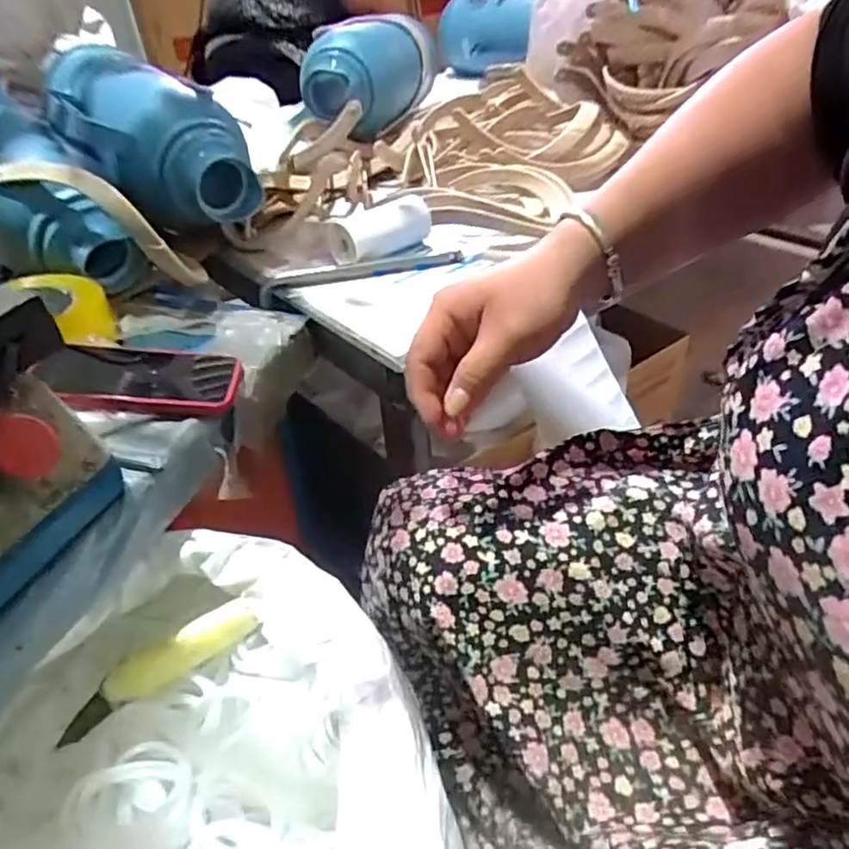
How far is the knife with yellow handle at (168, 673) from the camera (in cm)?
49.9
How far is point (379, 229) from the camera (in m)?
0.729
